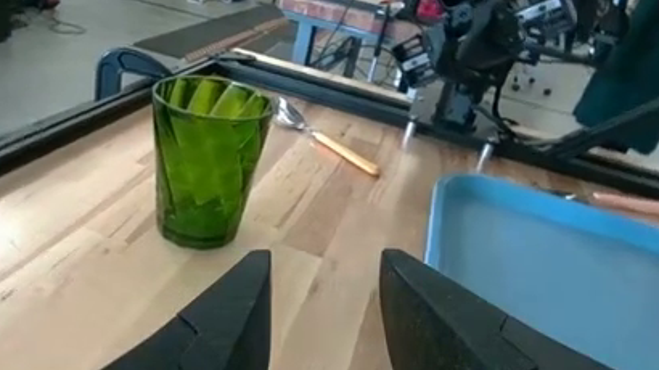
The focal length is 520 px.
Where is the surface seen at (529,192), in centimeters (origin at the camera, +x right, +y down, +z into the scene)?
(21.8, 0.8, 59.0)

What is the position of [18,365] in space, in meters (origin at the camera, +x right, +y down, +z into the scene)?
(-0.168, 0.098, 0.266)

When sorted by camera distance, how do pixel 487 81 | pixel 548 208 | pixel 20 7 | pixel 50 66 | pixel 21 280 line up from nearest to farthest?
pixel 21 280 < pixel 548 208 < pixel 487 81 < pixel 50 66 < pixel 20 7

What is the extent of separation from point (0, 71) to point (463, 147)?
9.958ft

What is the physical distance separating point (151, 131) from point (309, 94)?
286 millimetres

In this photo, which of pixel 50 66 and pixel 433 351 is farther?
pixel 50 66

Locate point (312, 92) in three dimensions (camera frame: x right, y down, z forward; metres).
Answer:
(-0.027, -0.138, 0.783)

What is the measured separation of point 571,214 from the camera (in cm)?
58.7

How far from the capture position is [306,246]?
0.434 meters

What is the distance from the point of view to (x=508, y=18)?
1.689 ft

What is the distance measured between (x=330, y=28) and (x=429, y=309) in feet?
5.908

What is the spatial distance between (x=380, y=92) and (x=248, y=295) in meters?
0.783

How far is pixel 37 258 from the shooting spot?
0.343m

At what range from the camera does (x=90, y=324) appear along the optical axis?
30.5cm

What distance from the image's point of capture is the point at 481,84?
0.717m

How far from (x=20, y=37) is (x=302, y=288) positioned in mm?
3867

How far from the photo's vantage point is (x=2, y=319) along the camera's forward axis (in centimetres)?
29.0

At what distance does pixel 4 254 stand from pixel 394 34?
1574 mm

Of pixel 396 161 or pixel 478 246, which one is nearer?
pixel 478 246

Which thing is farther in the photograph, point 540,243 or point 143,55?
point 143,55

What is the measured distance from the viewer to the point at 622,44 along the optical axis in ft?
5.616

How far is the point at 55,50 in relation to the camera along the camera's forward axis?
335.5 cm

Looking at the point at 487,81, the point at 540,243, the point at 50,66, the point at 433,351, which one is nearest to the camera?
the point at 433,351
